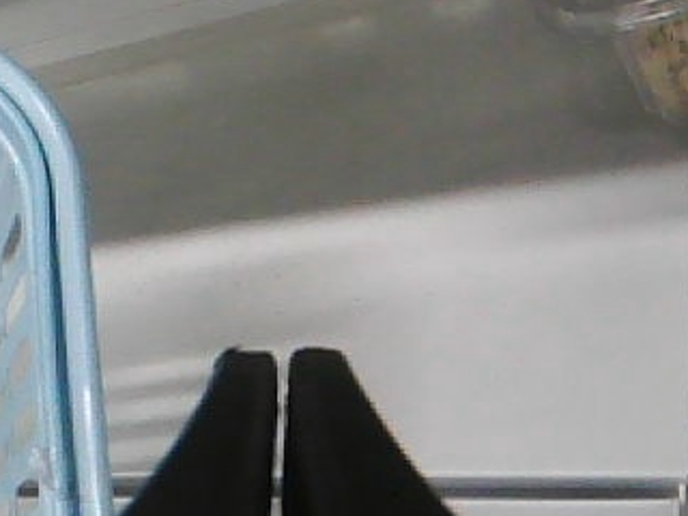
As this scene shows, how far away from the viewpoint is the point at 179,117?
633mm

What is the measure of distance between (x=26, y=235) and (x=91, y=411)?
0.046 meters

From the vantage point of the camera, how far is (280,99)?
59.4 cm

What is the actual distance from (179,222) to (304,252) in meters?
0.096

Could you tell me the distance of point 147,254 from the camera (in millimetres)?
544

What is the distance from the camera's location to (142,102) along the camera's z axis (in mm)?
667

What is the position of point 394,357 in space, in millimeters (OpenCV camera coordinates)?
(19, 38, 417)

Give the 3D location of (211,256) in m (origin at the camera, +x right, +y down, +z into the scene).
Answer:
(-0.065, -0.001, 0.517)

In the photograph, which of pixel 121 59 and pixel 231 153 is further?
pixel 121 59

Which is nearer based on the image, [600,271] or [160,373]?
[600,271]

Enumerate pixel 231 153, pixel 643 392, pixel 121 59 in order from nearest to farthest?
pixel 643 392, pixel 231 153, pixel 121 59

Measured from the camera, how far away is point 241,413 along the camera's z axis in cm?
10.0

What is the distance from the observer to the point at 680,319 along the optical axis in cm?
37.3

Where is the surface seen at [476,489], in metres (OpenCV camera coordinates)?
(0.044, 0.076, 0.364)

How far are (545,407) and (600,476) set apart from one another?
35 mm

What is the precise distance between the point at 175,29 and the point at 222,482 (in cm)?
63.7

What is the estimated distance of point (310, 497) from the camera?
9.0 cm

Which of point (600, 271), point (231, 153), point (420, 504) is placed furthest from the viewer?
point (231, 153)

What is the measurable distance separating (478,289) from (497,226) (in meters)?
0.035

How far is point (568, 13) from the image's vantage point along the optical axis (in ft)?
1.222

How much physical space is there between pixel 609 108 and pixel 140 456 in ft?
0.819

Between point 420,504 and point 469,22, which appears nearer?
point 420,504

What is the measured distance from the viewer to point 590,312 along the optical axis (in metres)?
0.391
